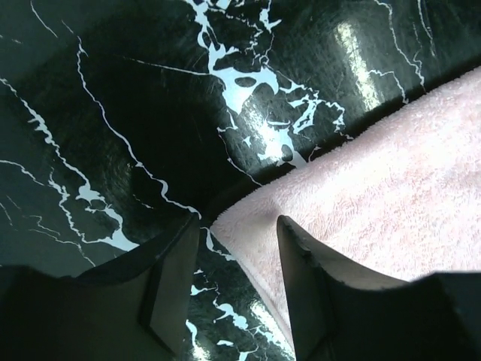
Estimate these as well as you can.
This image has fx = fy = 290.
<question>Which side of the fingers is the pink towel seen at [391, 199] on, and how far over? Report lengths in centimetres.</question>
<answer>9.0 centimetres right, roughly.</answer>
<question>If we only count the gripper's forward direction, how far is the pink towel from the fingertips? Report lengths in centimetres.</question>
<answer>Still 2.2 centimetres.</answer>
